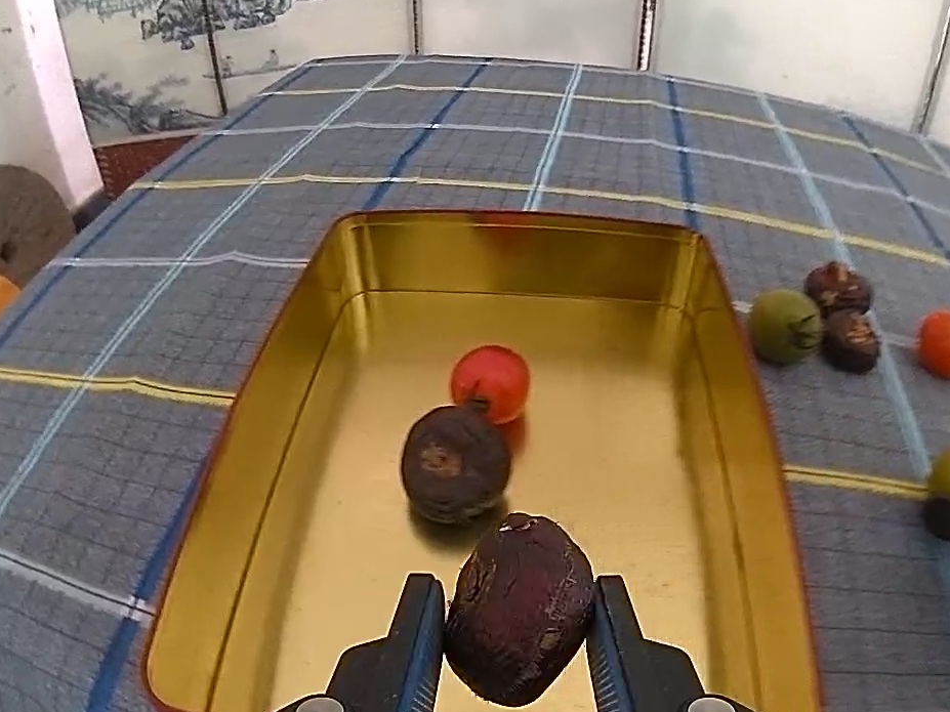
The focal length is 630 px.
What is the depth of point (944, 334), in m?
0.274
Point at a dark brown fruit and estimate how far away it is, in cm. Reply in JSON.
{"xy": [454, 458], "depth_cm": 21.5}
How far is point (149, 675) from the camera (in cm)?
13.5
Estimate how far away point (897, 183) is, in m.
0.463
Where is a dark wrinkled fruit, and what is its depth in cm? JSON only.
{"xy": [517, 620], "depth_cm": 10.2}
